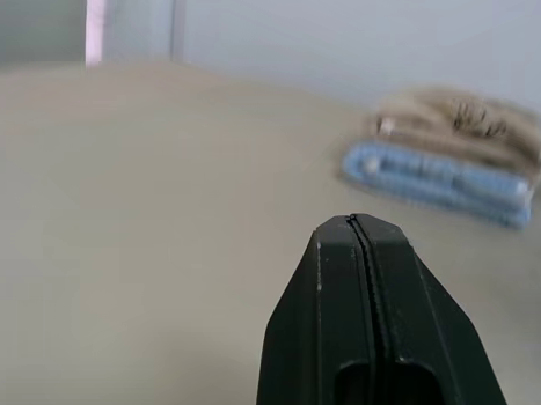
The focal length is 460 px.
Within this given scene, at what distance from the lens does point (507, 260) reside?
1.030ft

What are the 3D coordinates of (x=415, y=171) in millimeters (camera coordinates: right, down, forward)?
(128, -27, 394)

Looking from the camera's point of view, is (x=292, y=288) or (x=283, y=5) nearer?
(x=292, y=288)

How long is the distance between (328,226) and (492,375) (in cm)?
3.7

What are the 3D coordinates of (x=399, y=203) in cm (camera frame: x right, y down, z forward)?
(11.0, 0.1, 38.3)

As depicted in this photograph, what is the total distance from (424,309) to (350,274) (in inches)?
0.46

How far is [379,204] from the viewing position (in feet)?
1.227

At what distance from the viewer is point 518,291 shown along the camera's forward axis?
277 millimetres

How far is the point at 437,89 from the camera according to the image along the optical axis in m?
0.410

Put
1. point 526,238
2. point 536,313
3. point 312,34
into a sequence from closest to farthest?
point 536,313, point 526,238, point 312,34

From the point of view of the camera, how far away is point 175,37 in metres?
0.947

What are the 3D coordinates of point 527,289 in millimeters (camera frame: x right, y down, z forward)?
(164, 56, 280)

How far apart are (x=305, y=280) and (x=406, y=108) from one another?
363 mm

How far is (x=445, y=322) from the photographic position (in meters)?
0.064

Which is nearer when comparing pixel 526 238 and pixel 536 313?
pixel 536 313

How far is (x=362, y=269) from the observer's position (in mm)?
71

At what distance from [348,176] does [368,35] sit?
43.8 cm

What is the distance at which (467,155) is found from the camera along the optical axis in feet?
1.244

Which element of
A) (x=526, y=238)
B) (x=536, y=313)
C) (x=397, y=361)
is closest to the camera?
(x=397, y=361)

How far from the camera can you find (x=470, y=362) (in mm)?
59

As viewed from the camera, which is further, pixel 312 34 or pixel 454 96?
pixel 312 34

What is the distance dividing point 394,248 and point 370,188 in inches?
13.22
